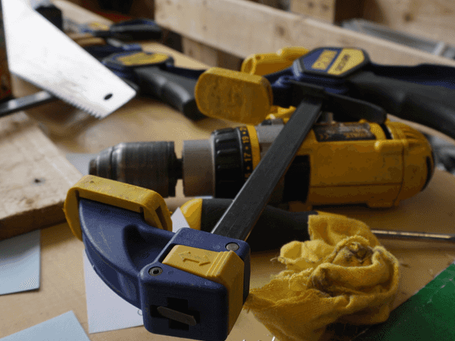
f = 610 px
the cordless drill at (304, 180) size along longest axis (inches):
9.4
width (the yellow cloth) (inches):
3.2
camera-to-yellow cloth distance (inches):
13.5
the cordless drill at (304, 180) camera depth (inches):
16.6
